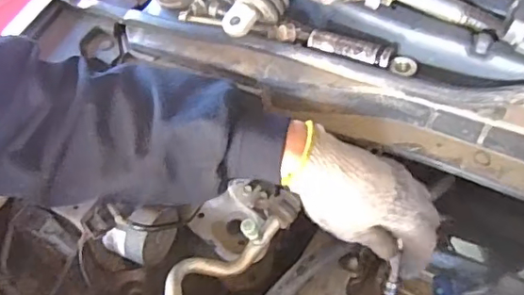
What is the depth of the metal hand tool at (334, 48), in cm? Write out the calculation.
Opposite edges: (273, 26), (418, 67)
Actual size across the line of sight ~ 14.4 cm
Size in the image = sqrt((418 - 273)**2 + (67 - 26)**2) = 151 px
Focal length ~ 560 px
Distance = focal length * actual size / size in the image = 560 * 14.4 / 151 = 53.4 cm
